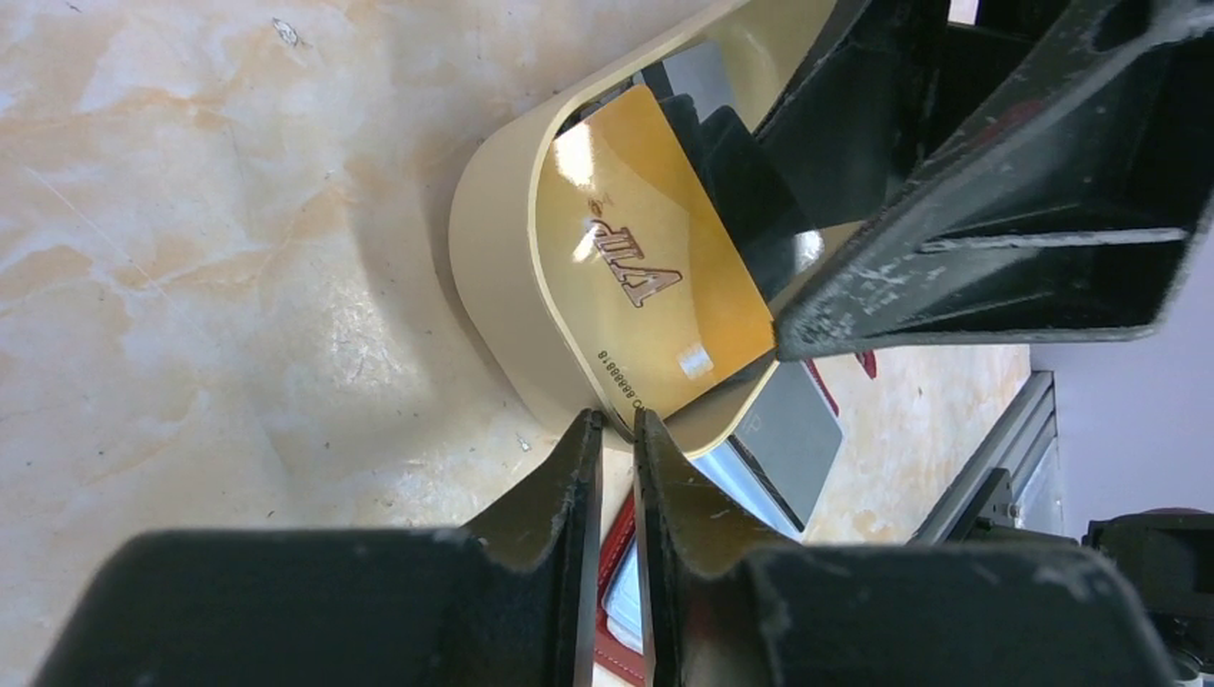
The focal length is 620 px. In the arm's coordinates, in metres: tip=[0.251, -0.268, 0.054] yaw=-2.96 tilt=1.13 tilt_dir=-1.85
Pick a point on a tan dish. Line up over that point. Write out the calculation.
Tan dish: at (760, 29)
Where the gripper would land: (617, 423)
Offset right in the picture ≈ 0.098 m
Offset up in the picture ≈ 0.152 m
Picture right, in the arm's axes = (cos(yaw), sin(yaw)) = (cos(-2.96), sin(-2.96)) = (-0.984, -0.181)
Picture up, in the arm's axes = (-sin(yaw), cos(yaw)) = (0.181, -0.984)
Move = offset right × picture right + offset up × picture up = 0.098 × (-0.984, -0.181) + 0.152 × (0.181, -0.984) = (-0.069, -0.167) m
New position = tip + move = (0.251, -0.268) + (-0.069, -0.167) = (0.182, -0.435) m
Distance to move = √((-0.069)² + (-0.167)²) = 0.181 m
Lined up to begin with (within 0.02 m)? 0.181 ≥ 0.02, so no
